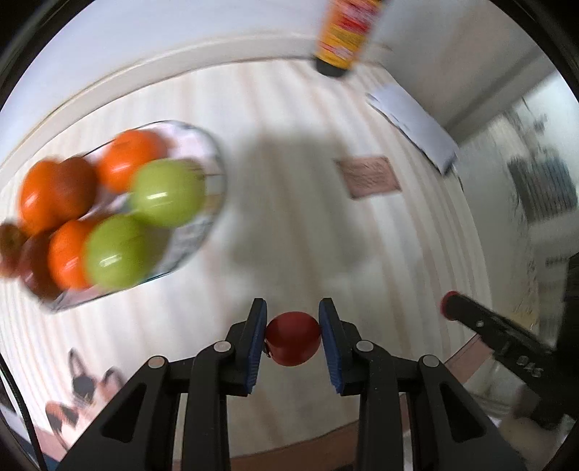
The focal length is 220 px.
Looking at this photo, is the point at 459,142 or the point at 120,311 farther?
the point at 459,142

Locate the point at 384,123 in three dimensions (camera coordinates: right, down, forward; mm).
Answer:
(126, -165, 248)

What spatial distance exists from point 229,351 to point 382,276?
0.176 meters

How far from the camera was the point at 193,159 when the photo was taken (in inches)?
7.05

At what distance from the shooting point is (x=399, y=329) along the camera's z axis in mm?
201

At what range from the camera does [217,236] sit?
0.610ft

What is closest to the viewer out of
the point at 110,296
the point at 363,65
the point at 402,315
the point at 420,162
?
the point at 110,296

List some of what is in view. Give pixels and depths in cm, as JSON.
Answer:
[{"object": "striped table", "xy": [297, 217], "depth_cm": 20.2}]

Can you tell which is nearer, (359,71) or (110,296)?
(110,296)

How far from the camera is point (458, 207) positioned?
0.250 m

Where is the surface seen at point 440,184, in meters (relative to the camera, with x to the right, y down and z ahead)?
(0.206, -0.085, 0.249)

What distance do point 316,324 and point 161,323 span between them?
0.140 meters

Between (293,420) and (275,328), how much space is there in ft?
0.456

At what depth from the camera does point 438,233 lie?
232 mm

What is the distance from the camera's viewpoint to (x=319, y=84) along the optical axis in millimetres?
242

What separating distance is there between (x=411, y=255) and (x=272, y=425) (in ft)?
0.744

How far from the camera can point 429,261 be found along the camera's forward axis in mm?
222

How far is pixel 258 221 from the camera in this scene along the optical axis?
0.639ft
